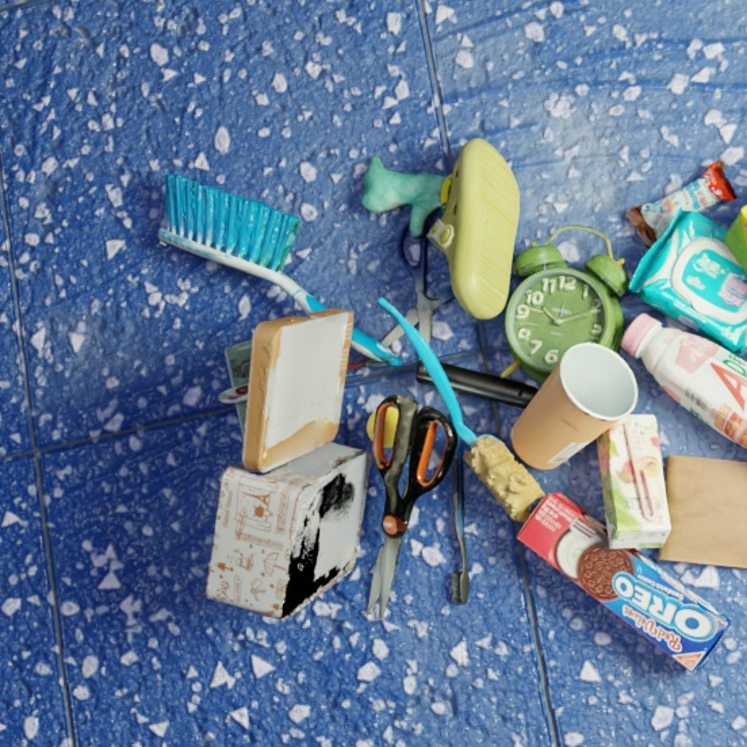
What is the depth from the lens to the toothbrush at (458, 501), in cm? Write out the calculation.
Edges: (460, 450), (460, 603)
Actual size across the view ≈ 15.0 cm
Size in pixels = 603 − 450 = 153 px
Focal length ≈ 1240 px
Depth = focal length × actual size / size in pixels = 1240 × 15.0 / 153 = 121.6 cm
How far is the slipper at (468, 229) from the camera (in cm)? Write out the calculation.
Edges: (484, 140), (463, 308)
Actual size across the view ≈ 16.3 cm
Size in pixels = √((484 − 463)² + (308 − 140)²) = 169 px
Depth = focal length × actual size / size in pixels = 1240 × 16.3 / 169 = 119.6 cm
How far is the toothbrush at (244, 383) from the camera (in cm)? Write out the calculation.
Edges: (220, 401), (376, 360)
Actual size across the view ≈ 16.1 cm
Size in pixels = √((376 − 220)² + (401 − 360)²) = 161 px
Depth = focal length × actual size / size in pixels = 1240 × 16.1 / 161 = 124.0 cm
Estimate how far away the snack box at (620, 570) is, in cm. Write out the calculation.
Edges: (530, 510), (712, 649)
Actual size across the view ≈ 21.3 cm
Size in pixels = √((712 − 530)² + (649 − 510)²) = 229 px
Depth = focal length × actual size / size in pixels = 1240 × 21.3 / 229 = 115.3 cm
